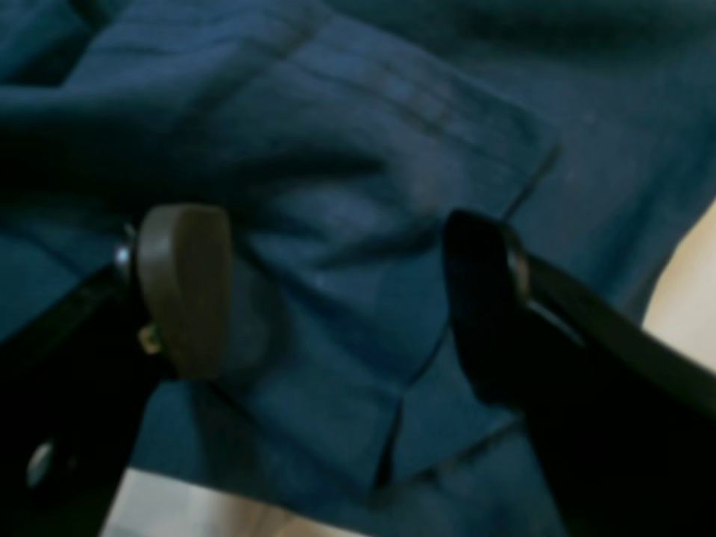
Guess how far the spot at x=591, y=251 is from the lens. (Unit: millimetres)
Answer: Depth: 114 millimetres.
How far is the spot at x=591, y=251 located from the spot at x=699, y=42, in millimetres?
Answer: It comes to 68 millimetres.
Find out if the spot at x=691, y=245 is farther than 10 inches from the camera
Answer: No
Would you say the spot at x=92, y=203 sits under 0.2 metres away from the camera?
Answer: Yes
